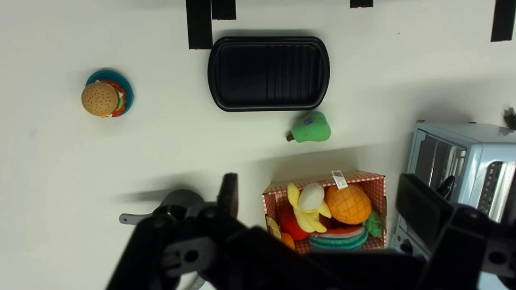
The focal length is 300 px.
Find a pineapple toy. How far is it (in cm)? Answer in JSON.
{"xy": [348, 202], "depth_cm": 61.6}
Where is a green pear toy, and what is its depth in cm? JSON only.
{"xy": [310, 127], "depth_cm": 63.6}
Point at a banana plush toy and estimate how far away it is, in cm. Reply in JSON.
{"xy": [305, 217], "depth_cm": 61.4}
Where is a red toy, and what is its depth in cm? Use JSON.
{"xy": [290, 230], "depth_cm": 66.6}
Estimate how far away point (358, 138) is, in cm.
71.1
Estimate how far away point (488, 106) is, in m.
0.711
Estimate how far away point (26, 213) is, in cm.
70.0
